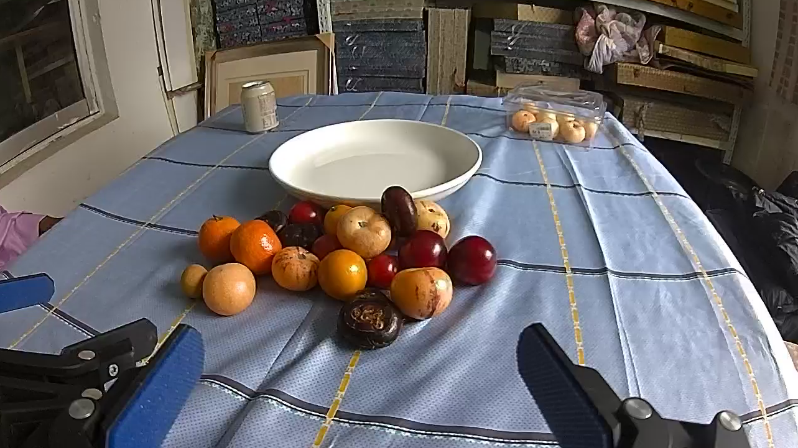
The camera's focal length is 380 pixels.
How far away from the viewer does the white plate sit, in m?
0.516 metres.

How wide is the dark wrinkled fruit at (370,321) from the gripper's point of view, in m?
0.042 metres.

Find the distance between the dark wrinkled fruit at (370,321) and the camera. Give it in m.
0.252 metres.

